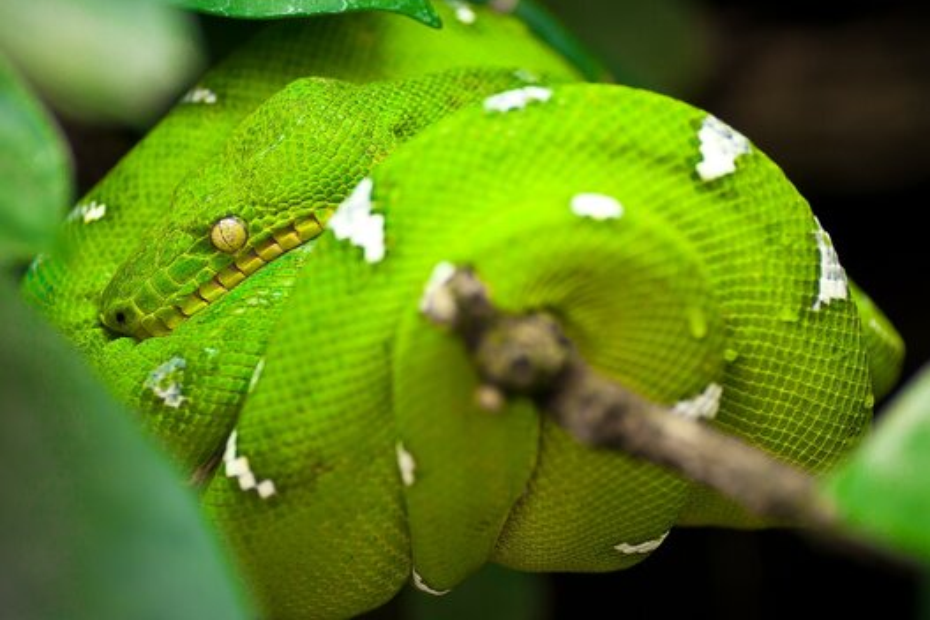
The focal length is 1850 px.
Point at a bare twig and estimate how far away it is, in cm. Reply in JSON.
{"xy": [615, 407], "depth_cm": 34.6}
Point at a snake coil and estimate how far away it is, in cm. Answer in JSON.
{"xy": [359, 265], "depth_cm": 39.7}
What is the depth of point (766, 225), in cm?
41.8
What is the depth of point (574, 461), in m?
0.41
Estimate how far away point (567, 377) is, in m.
0.36
